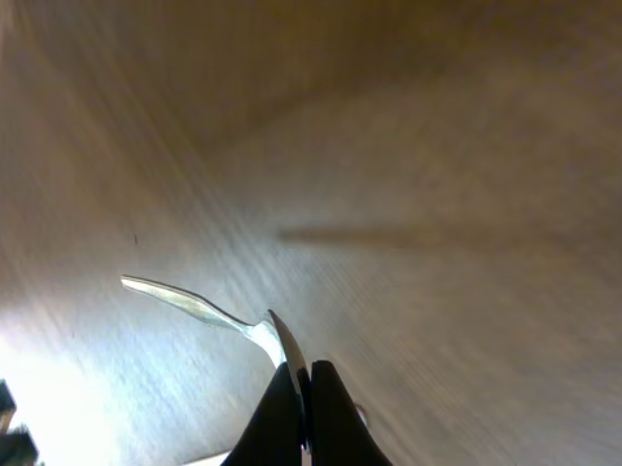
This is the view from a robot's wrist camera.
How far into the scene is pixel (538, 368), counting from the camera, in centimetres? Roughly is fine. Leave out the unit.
13

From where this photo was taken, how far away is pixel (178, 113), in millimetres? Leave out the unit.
226

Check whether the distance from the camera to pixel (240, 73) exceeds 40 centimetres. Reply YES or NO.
NO

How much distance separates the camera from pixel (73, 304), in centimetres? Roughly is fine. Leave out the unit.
34

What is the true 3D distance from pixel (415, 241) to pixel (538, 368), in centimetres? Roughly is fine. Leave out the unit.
6

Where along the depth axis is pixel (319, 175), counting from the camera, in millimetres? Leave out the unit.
176

